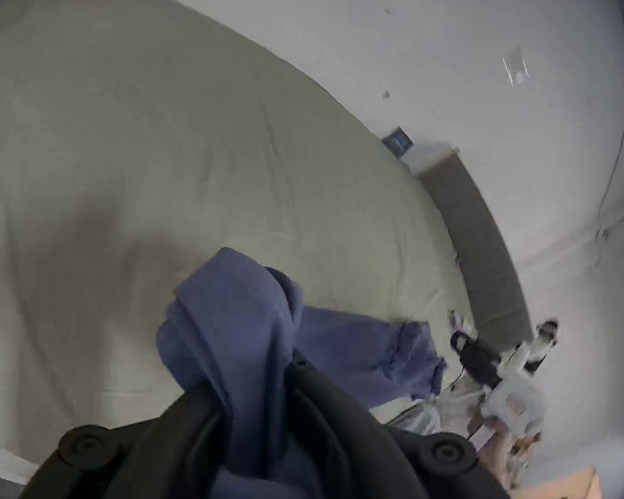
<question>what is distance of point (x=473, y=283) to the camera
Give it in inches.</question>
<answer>41.4 in</answer>
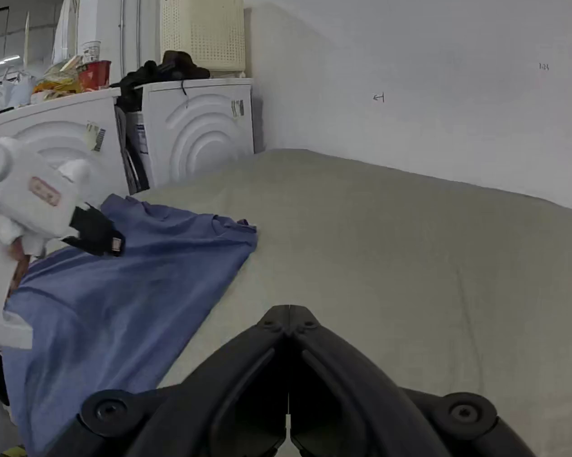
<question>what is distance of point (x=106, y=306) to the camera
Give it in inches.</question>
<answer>12.0 in</answer>
